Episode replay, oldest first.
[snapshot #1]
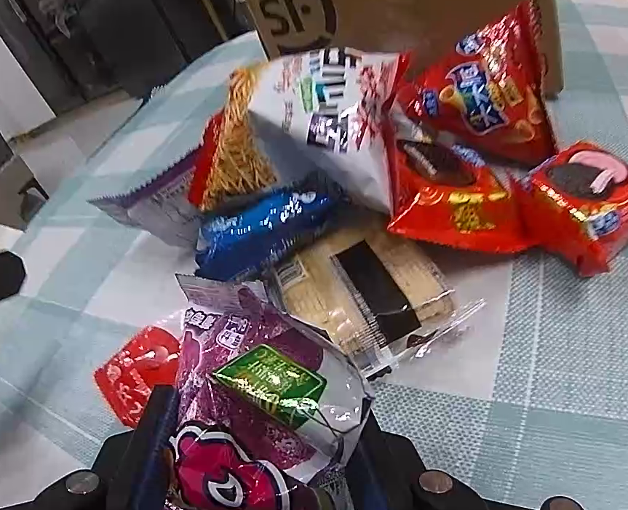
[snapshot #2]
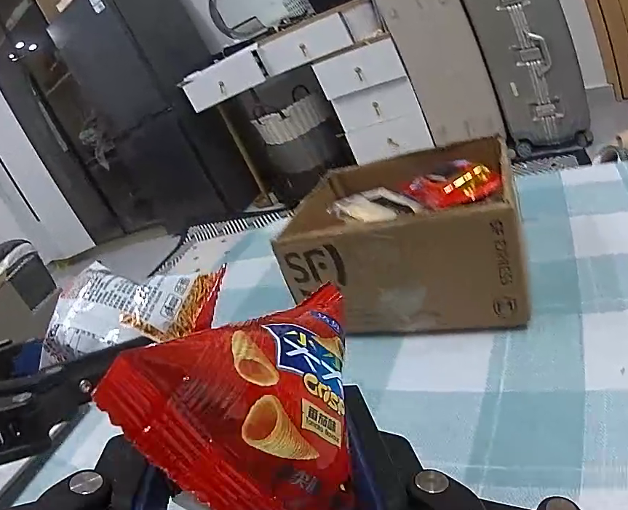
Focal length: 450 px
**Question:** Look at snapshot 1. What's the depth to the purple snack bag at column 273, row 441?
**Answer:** around 9.2 centimeters

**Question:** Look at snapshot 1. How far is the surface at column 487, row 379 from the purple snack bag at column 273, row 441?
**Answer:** around 10.3 centimeters

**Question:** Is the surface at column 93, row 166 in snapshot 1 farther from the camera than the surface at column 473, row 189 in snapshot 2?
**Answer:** yes

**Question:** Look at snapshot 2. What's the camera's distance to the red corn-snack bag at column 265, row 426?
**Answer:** around 8.7 centimeters

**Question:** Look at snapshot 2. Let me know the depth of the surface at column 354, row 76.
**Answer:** around 193.0 centimeters

